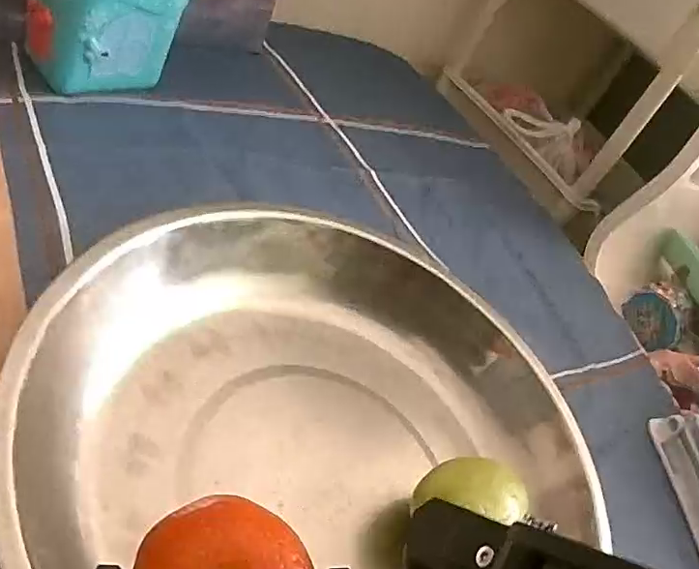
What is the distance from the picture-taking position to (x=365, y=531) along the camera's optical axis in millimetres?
197

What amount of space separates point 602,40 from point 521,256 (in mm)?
517

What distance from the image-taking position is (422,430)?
24.2 centimetres

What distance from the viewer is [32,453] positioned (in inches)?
5.37

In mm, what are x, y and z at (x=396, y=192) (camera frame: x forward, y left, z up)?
(368, -30, 58)

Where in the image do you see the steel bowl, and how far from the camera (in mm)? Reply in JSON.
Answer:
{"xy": [111, 364], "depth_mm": 185}

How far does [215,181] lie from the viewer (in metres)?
0.281

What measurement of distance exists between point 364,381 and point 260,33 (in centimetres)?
29.9

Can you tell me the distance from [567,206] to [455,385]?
333 millimetres

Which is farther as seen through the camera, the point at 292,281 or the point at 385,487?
the point at 292,281

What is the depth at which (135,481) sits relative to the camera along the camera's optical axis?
0.551 feet

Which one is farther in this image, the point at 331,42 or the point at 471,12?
the point at 471,12

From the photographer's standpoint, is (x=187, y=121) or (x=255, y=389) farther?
(x=187, y=121)

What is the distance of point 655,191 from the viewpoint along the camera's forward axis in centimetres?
41.4

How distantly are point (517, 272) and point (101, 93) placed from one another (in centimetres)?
27.1

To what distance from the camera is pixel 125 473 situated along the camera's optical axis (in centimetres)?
16.8

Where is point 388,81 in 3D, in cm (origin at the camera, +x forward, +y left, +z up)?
(50.8, -4.0, 18.0)

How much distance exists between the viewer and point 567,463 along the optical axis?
9.30 inches

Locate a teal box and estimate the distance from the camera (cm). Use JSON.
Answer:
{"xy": [106, 20], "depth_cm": 27.4}
